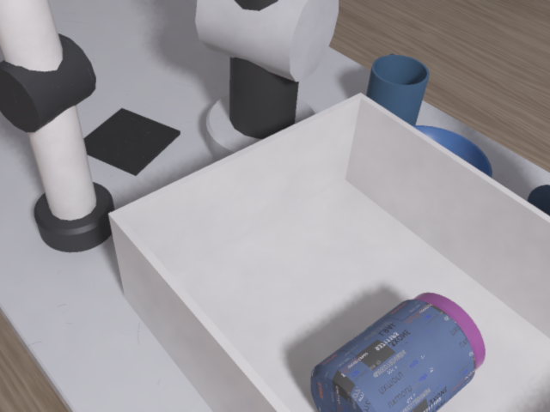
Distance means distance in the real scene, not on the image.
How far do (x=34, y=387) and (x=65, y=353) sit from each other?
74.3 cm

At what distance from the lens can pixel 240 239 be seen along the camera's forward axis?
64.4 centimetres

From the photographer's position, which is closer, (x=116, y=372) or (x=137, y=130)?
(x=116, y=372)

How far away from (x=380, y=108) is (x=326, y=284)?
0.189 m

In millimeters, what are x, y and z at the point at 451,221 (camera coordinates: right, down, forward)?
(177, 16, 612)

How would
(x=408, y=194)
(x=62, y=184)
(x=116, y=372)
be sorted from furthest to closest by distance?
(x=408, y=194)
(x=62, y=184)
(x=116, y=372)

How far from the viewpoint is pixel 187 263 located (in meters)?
0.606

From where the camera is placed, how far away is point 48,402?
116.3cm

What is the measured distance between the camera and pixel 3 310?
567mm

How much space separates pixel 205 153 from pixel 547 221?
396 millimetres

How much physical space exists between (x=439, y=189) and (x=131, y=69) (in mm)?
488

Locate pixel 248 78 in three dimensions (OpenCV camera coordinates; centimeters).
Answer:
(-2.9, -14.0, 66.0)

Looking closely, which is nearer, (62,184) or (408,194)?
(62,184)

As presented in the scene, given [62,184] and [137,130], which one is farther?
[137,130]

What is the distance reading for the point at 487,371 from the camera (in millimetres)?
550

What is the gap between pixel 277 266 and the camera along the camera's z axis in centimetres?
62.0

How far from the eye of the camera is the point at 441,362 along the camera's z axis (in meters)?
0.466

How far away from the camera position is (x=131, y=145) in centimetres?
73.8

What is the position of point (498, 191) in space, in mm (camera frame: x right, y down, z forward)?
(201, -13, 550)

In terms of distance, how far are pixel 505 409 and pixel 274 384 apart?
0.653 feet

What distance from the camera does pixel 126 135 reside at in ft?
2.464

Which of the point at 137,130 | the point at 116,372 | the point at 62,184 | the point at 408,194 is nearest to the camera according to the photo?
the point at 116,372

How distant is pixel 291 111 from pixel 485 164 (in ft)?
0.771
